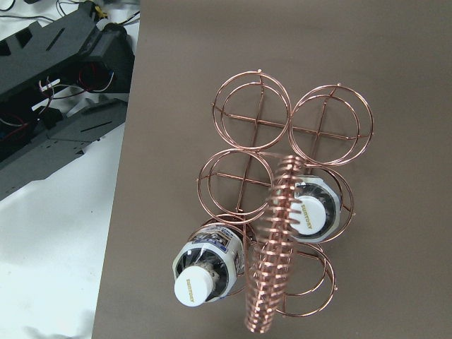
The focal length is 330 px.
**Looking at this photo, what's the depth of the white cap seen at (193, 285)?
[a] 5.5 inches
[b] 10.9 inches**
b

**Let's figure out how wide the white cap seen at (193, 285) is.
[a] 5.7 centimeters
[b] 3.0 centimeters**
b

